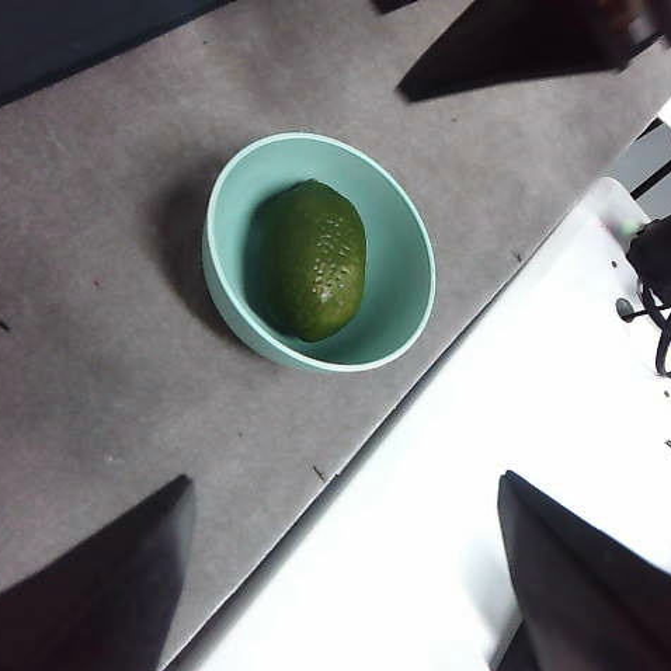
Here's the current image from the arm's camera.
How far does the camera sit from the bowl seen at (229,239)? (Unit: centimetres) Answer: 32.9 cm
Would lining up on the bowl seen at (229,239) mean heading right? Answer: no
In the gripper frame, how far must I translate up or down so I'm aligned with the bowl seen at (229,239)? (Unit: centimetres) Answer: up by 0.3 cm
